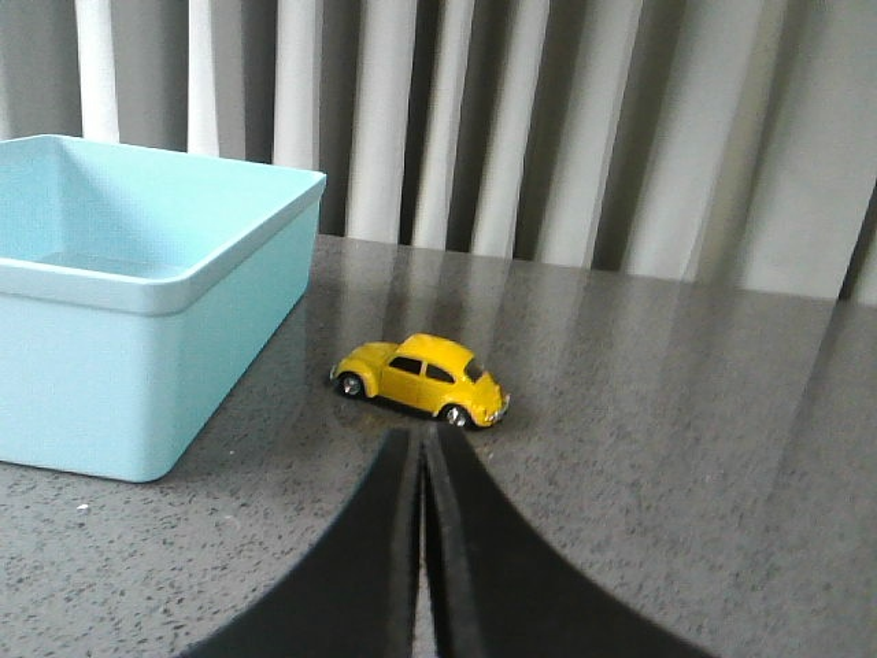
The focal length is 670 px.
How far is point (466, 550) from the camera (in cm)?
7.4
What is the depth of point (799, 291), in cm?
78.6
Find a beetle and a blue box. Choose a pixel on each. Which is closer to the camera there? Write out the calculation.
Beetle: pixel (422, 380), depth ≈ 40.5 cm
Blue box: pixel (130, 294), depth ≈ 27.3 cm
Depths: 27.3 < 40.5
Closer to the camera: blue box
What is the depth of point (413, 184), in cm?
78.7
